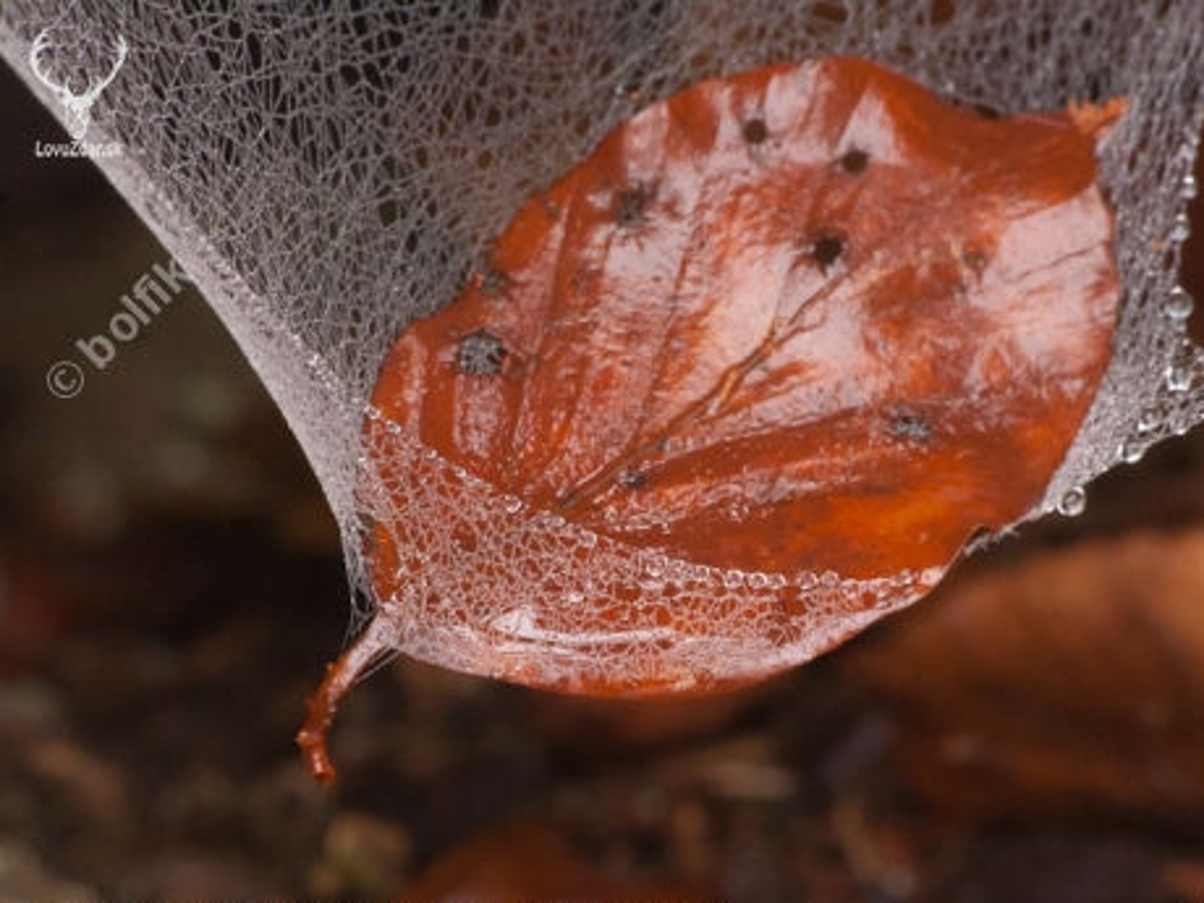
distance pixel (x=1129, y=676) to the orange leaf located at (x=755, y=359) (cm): 5.8
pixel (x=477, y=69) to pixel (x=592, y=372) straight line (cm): 3.2
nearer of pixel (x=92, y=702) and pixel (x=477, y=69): pixel (x=477, y=69)
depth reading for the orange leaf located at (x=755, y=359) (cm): 14.2
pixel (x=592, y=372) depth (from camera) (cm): 14.2
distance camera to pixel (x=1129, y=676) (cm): 18.4
